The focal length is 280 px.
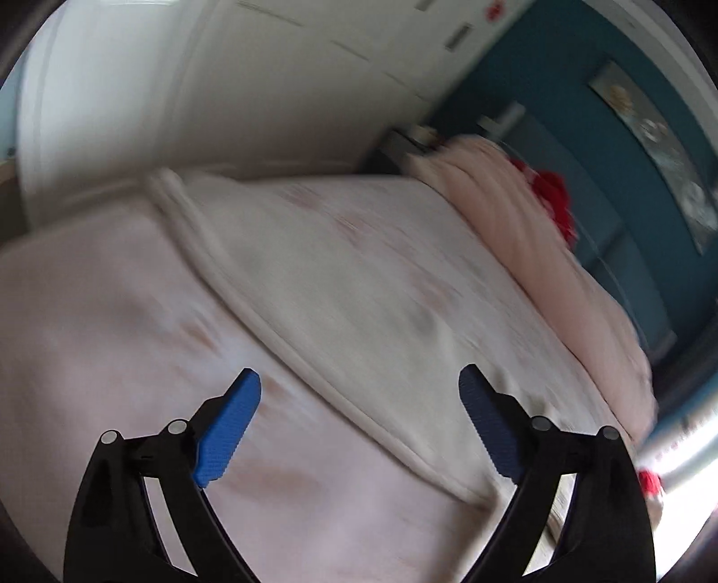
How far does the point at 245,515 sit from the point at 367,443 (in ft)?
0.28

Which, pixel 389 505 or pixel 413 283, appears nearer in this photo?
pixel 389 505

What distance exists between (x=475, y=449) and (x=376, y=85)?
1209 mm

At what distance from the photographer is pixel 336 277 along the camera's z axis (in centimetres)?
23.5

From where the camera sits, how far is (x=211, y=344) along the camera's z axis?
132mm

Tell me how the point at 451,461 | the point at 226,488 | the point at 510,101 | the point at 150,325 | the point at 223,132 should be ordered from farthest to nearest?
the point at 510,101 > the point at 223,132 > the point at 451,461 > the point at 150,325 > the point at 226,488

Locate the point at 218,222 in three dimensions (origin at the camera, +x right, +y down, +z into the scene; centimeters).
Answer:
(-10.6, -5.5, 18.8)

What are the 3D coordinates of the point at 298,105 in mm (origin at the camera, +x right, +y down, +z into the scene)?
(-195, -628, 756)

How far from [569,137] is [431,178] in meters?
1.15

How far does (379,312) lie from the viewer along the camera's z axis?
0.784 ft

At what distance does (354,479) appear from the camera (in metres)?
0.13

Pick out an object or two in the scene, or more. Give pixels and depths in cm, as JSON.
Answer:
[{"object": "pale cloth", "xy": [359, 278], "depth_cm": 25.2}]

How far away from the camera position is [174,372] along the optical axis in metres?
0.11

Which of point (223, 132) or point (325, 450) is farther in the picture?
point (223, 132)

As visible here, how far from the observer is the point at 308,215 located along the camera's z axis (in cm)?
26.8

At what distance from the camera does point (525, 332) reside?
1.552 ft

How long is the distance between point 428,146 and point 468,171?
786 millimetres

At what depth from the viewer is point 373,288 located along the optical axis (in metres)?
0.26
